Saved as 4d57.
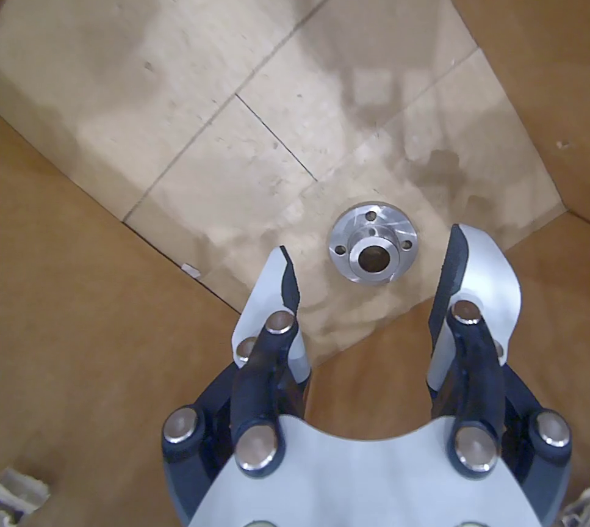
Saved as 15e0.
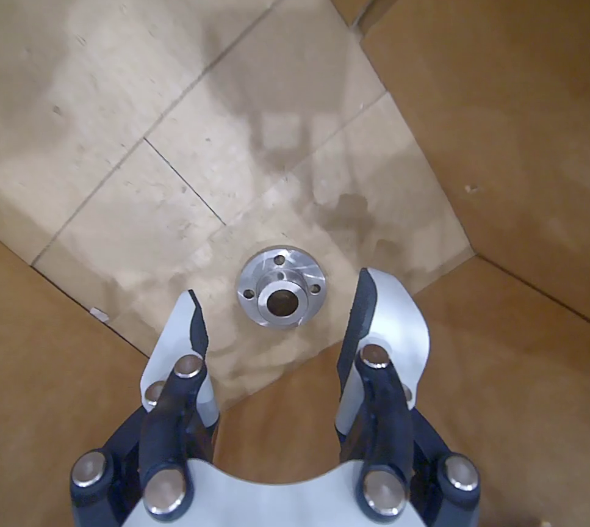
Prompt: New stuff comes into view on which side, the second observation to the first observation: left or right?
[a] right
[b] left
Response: [b] left

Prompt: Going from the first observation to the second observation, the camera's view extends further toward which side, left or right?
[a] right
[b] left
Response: [a] right

